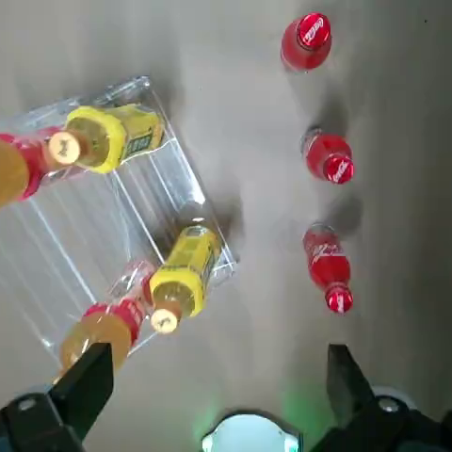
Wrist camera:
1. How far are you from the small red-capped cola bottles? Measure from the fingertips. Measure in inches. Just the number.
12.5
